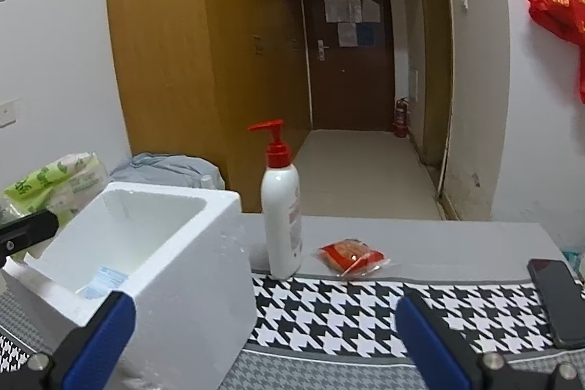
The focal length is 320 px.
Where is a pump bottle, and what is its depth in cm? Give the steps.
Location: (282, 224)
Edge pixels: (260, 202), (299, 196)
Size in pixels = sqrt((299 - 260)**2 + (202 - 196)**2) = 39 px
Actual size ~ 4.7 cm
Distance from the camera = focal length * actual size / size in pixels = 320 * 4.7 / 39 = 38.6 cm
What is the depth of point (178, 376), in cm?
20.2
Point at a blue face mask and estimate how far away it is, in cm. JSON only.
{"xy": [105, 281], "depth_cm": 27.2}
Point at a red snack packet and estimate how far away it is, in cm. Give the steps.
Location: (354, 255)
Edge pixels: (326, 265), (379, 250)
Size in pixels = sqrt((379 - 326)**2 + (265 - 250)**2) = 55 px
Actual size ~ 7.4 cm
Distance from the camera = focal length * actual size / size in pixels = 320 * 7.4 / 55 = 43.1 cm
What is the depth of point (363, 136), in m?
3.488
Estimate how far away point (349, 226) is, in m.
0.492
